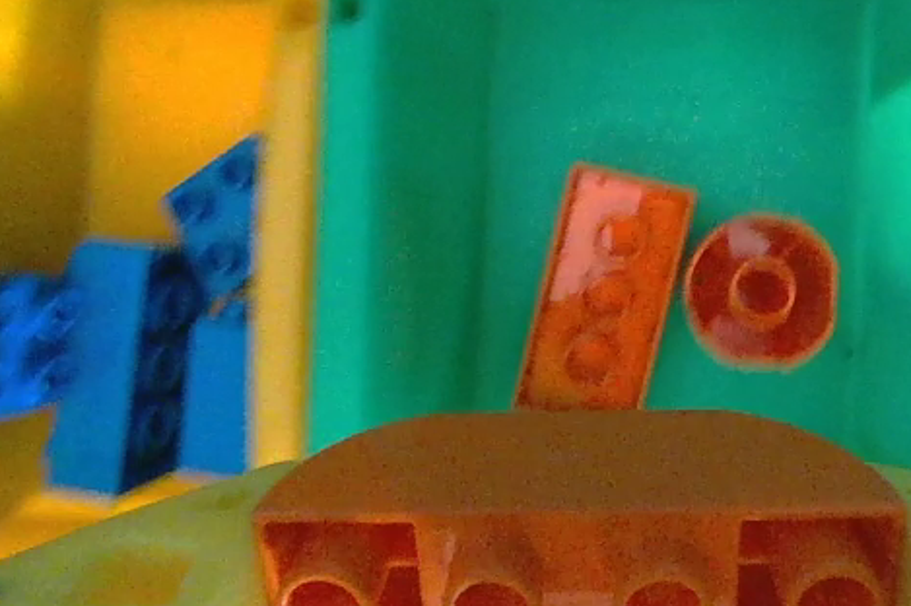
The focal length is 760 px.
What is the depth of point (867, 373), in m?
0.181
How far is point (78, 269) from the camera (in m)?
0.187
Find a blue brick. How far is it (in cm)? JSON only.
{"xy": [117, 420], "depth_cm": 18.5}
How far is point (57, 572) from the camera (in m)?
0.067
